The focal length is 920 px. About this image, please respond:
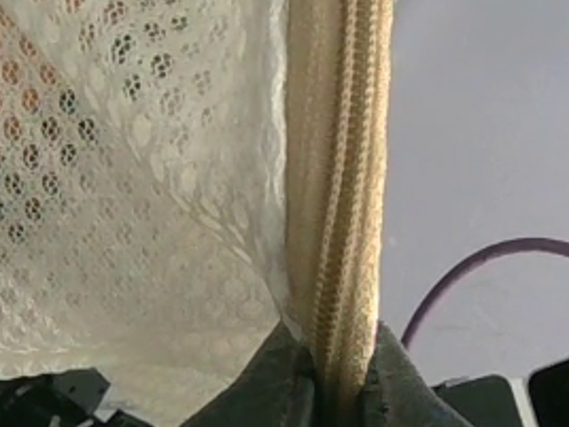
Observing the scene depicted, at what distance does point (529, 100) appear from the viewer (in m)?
0.838

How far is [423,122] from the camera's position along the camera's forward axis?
87.1 cm

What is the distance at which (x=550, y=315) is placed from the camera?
2.594 feet

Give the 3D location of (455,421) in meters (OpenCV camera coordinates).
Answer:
(0.018, 0.022, 0.097)

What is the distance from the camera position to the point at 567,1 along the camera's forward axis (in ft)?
2.769

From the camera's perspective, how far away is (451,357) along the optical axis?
32.12 inches

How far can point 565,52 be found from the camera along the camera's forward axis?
0.835 meters

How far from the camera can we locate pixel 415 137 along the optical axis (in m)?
0.870

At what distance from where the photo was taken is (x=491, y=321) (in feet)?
2.654

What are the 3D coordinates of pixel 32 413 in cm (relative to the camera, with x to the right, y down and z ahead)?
(-16.7, 13.4, 62.7)

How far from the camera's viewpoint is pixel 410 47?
89.1 cm

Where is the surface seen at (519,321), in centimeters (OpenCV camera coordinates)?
(20.9, 9.6, 80.0)
